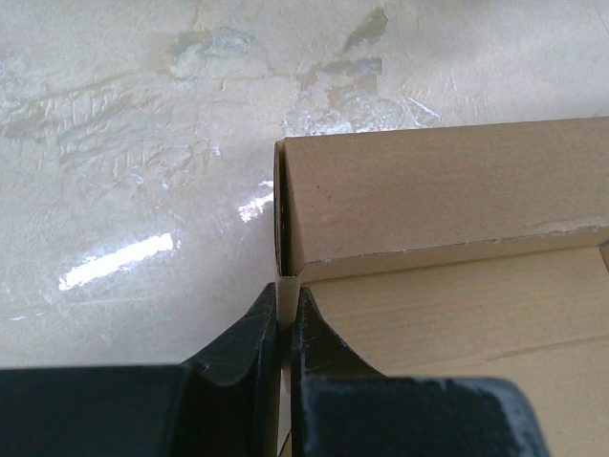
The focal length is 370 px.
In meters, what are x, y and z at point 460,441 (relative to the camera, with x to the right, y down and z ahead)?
(0.013, 0.017, 0.030)

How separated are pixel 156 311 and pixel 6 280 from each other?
68 millimetres

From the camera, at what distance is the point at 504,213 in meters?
0.099

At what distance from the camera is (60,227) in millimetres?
175

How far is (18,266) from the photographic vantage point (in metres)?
0.172

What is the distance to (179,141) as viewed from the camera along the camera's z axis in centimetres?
18.5

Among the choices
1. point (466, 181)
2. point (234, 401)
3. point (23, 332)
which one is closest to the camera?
point (234, 401)

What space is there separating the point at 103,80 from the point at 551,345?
0.837 feet

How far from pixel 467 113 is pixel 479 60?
3.2 centimetres

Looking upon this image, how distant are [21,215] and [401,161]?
0.568 ft

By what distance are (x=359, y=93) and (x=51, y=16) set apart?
6.14 inches

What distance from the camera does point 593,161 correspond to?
111 mm

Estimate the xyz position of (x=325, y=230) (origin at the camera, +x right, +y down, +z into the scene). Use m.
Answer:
(0.005, 0.001, 0.095)

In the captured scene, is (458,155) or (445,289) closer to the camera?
(458,155)

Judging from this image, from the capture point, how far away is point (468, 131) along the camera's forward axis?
0.378ft

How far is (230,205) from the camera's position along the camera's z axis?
0.186 m

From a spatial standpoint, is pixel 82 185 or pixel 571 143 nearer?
pixel 571 143

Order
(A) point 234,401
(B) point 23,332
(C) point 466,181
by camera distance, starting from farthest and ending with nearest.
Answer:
(B) point 23,332 > (C) point 466,181 > (A) point 234,401

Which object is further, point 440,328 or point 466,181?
point 440,328

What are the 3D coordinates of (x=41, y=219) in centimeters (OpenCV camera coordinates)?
(-12.3, -0.4, 17.4)

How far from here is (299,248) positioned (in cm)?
9.6

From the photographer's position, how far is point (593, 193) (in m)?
0.104

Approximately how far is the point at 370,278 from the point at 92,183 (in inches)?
5.57
